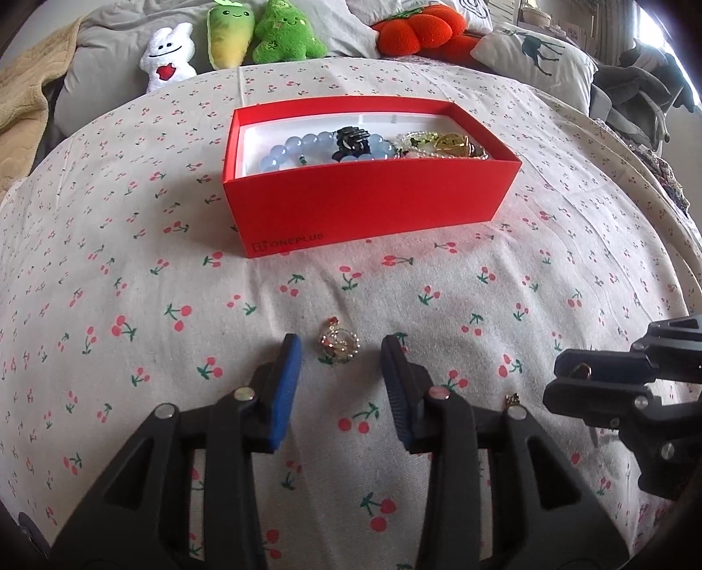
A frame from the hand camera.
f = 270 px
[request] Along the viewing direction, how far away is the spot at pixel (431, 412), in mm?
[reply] 70
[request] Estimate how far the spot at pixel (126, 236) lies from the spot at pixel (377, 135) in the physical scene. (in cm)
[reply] 19.0
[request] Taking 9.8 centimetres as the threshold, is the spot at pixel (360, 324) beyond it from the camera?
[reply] yes
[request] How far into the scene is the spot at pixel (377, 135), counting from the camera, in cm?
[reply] 15.9
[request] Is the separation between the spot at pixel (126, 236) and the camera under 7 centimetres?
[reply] no
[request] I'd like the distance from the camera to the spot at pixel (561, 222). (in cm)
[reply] 17.5
